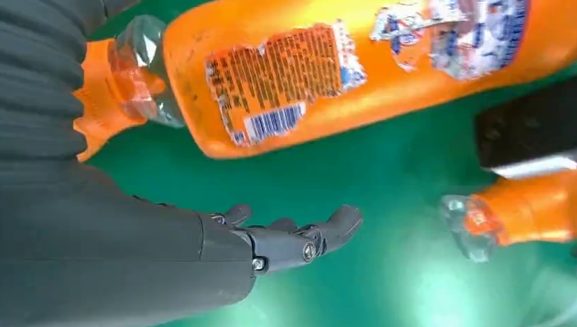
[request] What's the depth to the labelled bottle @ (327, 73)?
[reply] About 157 mm.
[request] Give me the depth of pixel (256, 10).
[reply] About 147 mm.
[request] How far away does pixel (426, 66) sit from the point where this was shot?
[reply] About 165 mm.
